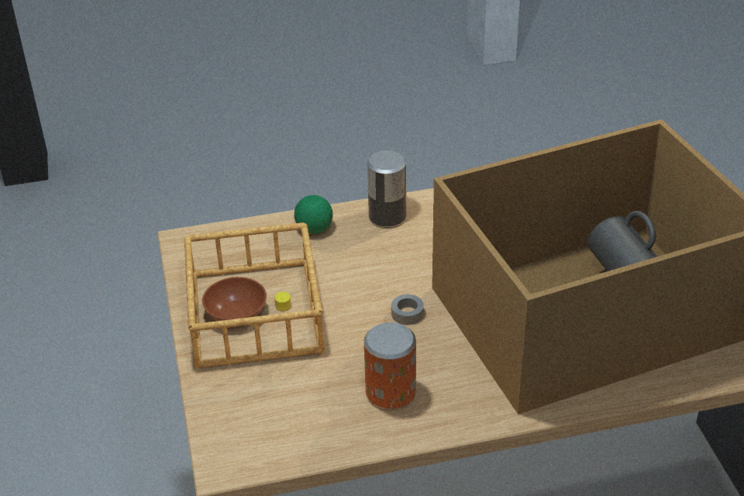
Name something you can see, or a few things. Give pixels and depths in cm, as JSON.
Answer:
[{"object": "cylinder", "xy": [282, 301], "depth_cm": 185.5}, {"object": "bowl", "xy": [234, 298], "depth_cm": 188.4}]

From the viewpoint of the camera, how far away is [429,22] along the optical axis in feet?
14.003

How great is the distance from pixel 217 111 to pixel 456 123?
2.563 ft

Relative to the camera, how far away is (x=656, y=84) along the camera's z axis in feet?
12.814

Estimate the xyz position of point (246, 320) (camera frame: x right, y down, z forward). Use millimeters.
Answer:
(-185, 107, 1725)

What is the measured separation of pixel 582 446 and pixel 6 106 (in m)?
1.883

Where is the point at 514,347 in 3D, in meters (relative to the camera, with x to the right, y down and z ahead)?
(0.198, 0.139, 1.634)

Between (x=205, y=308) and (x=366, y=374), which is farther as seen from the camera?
(x=205, y=308)

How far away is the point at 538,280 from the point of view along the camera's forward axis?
1908mm

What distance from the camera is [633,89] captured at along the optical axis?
3.882 metres

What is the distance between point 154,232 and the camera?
3344mm

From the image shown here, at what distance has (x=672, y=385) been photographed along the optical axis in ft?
5.656

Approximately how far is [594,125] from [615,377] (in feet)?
6.926

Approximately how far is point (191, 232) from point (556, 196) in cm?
62.8

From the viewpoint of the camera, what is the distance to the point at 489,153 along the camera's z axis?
361.5 centimetres

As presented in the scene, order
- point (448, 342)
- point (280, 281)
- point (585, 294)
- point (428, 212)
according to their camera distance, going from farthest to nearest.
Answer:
point (428, 212) → point (280, 281) → point (448, 342) → point (585, 294)

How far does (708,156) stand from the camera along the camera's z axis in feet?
11.728

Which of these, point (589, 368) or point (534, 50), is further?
point (534, 50)
